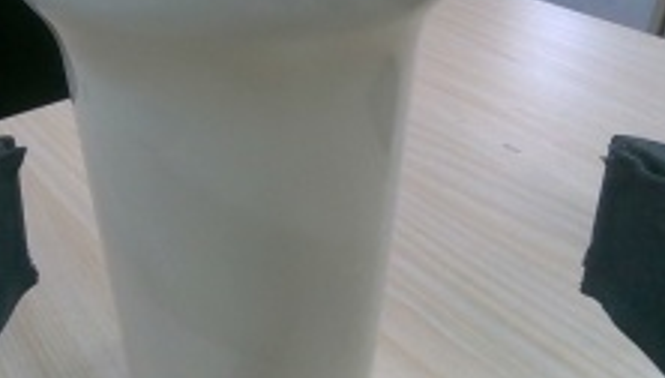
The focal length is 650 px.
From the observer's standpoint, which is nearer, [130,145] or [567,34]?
[130,145]

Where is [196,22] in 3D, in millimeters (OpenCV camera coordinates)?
(-22, -27, 101)

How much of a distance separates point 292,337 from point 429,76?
0.27 metres

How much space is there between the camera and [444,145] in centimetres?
34.3

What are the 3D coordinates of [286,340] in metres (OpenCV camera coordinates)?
(-0.012, 0.036, 0.159)

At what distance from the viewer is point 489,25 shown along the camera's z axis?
0.47m

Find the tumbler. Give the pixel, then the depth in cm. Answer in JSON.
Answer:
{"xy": [256, 133], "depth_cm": 12.1}

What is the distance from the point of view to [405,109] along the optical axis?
149mm

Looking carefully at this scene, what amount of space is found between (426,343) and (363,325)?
71mm

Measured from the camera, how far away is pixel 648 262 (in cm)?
8.9

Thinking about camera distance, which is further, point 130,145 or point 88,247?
point 88,247

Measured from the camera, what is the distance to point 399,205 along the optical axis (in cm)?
30.1

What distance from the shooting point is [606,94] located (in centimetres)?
39.8

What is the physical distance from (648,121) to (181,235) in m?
0.32

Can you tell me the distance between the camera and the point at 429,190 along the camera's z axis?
1.021 ft

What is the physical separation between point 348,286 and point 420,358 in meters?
0.09

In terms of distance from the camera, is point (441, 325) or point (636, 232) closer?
point (636, 232)

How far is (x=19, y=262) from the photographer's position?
8.9cm
